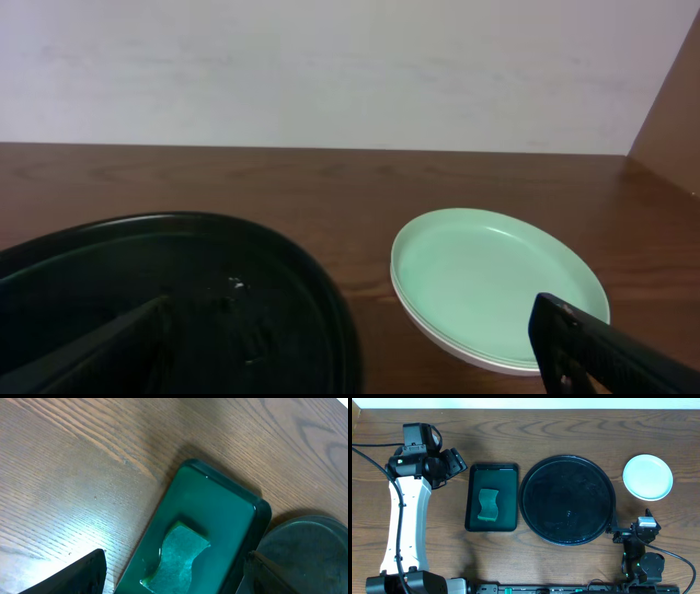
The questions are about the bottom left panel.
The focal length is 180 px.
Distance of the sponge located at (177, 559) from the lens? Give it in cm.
28.6cm
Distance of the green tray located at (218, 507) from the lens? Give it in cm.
32.7cm
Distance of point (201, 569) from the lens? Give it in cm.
32.4cm
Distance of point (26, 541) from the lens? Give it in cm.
26.1cm
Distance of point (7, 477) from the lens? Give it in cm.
25.2cm
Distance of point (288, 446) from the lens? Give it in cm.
36.0cm
